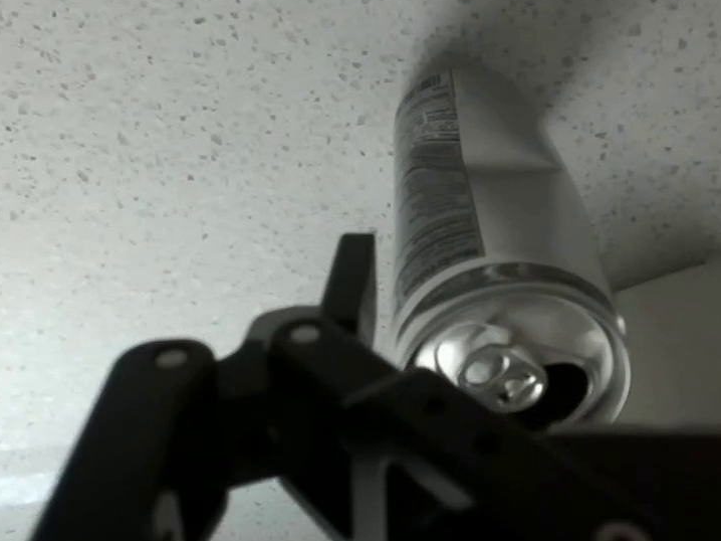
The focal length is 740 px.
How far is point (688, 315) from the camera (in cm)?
29.7
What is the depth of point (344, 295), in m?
0.13
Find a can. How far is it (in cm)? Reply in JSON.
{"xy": [505, 318], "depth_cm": 16.6}
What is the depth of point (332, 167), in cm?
31.0
